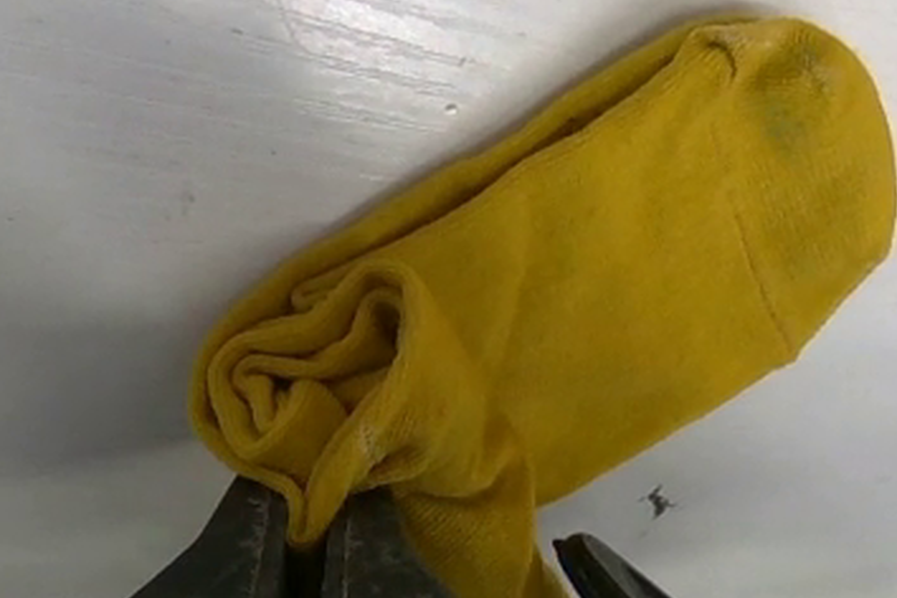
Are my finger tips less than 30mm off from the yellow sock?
no
